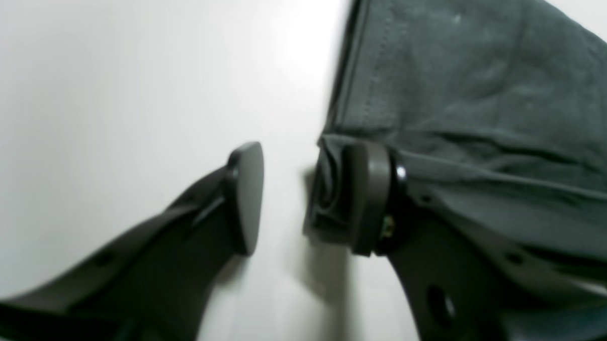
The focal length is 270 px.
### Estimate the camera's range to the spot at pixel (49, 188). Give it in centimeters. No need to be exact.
12 cm.

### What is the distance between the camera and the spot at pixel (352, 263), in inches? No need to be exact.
5 in.

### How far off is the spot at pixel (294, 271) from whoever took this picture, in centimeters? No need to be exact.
13 cm.

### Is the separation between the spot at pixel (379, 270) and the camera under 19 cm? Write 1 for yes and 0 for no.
1

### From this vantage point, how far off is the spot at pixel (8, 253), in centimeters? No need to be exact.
12 cm.

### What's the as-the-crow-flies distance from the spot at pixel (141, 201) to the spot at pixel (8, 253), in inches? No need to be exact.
2 in.

